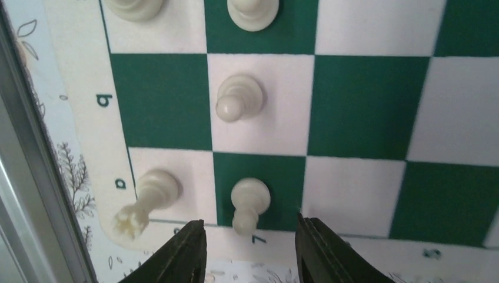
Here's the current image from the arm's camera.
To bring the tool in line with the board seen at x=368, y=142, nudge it right.
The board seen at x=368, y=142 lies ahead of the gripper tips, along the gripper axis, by 0.6 inches.
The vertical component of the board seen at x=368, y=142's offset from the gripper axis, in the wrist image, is 1.2 inches up.
